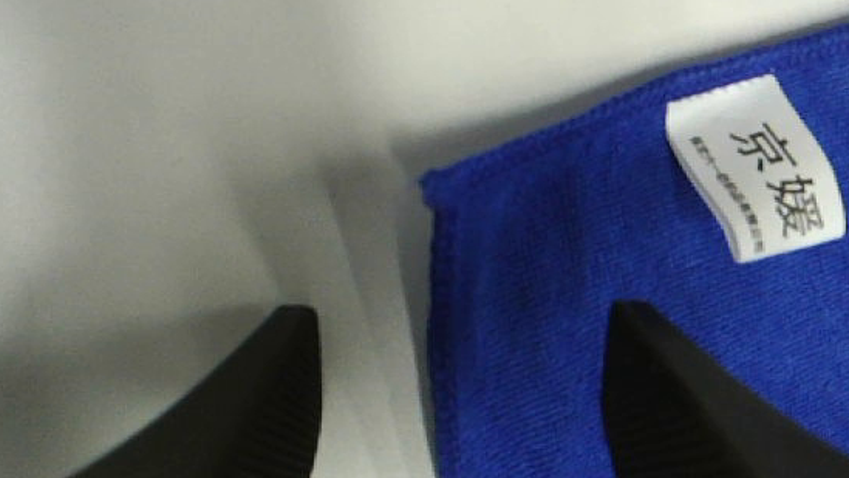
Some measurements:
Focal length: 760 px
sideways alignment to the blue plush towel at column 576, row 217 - right 22 millimeters
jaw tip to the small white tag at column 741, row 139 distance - 69 millimeters
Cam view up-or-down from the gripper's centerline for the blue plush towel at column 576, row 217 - up
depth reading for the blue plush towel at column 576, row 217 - 140 millimeters
